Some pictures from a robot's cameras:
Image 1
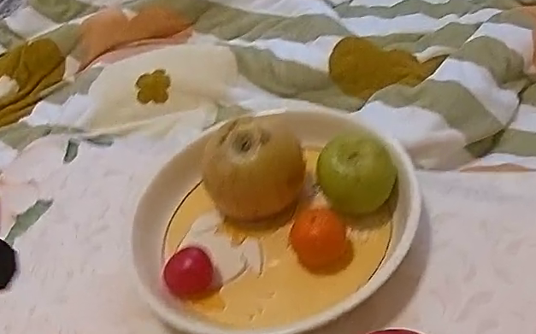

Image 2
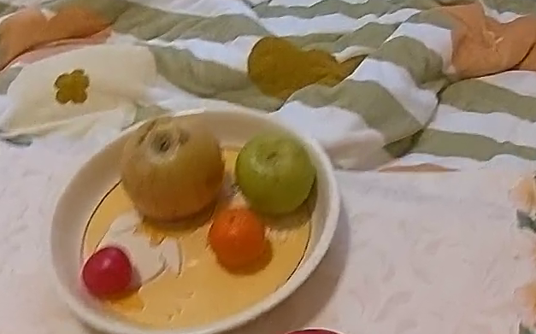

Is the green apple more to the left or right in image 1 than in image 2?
Right.
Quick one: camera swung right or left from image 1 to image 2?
Right.
